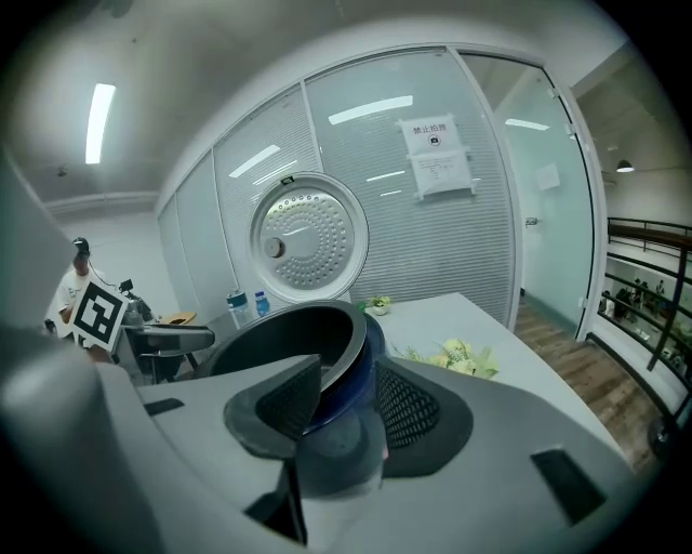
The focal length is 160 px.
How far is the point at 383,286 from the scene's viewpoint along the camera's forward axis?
40.00 inches

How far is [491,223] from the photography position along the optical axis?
0.720 m

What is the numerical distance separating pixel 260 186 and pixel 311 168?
0.461 metres

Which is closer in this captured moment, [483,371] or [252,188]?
[483,371]

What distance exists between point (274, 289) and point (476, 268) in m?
1.056

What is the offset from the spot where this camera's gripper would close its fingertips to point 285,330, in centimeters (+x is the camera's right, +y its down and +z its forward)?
(-8.5, 3.4, 14.0)

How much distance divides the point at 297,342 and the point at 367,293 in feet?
2.787

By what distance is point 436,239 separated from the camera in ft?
2.785

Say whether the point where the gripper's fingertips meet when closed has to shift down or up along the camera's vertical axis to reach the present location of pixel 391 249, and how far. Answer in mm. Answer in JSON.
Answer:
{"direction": "up", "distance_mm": 212}

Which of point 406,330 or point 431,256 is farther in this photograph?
point 431,256

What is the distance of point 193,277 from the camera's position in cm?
171.8

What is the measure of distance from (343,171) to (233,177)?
1.029 metres

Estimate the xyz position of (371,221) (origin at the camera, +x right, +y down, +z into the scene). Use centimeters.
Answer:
(16.6, -32.5, 93.1)

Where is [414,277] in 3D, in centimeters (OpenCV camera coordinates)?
(43.3, 0.9, 94.4)

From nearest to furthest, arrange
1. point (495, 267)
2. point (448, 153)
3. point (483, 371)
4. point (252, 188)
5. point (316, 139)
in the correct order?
point (483, 371) < point (448, 153) < point (495, 267) < point (316, 139) < point (252, 188)

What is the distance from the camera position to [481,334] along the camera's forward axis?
0.377 metres

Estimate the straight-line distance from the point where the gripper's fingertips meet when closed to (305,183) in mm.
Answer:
307

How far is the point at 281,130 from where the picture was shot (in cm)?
91.9

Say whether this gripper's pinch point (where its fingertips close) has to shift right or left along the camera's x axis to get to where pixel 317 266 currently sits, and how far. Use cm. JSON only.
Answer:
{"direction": "left", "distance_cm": 4.6}

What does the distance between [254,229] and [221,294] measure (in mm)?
1725

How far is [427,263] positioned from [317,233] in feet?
2.634

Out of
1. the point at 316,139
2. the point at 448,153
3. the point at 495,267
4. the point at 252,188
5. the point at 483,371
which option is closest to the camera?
the point at 483,371

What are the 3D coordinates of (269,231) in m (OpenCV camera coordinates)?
(-0.161, -0.099, 0.332)

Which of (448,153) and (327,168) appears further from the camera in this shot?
(327,168)

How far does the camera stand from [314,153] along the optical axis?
2.974 ft

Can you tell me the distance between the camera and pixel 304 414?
84 millimetres

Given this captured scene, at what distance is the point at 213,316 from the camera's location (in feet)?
5.773
